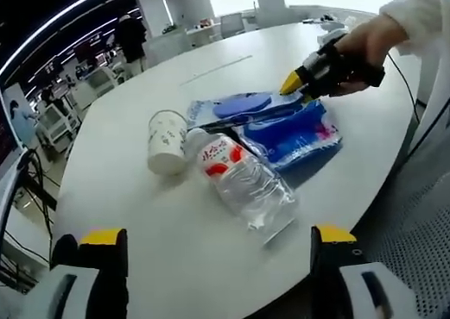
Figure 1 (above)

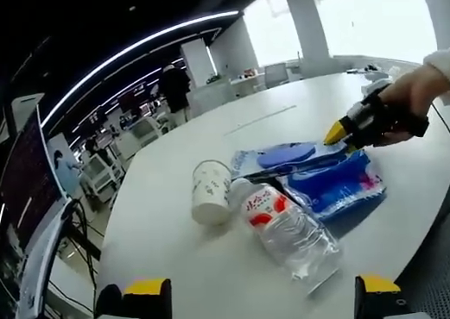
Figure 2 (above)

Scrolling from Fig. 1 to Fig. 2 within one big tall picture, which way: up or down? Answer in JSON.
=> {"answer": "up"}
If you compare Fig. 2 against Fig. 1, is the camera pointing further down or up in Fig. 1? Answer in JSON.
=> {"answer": "down"}
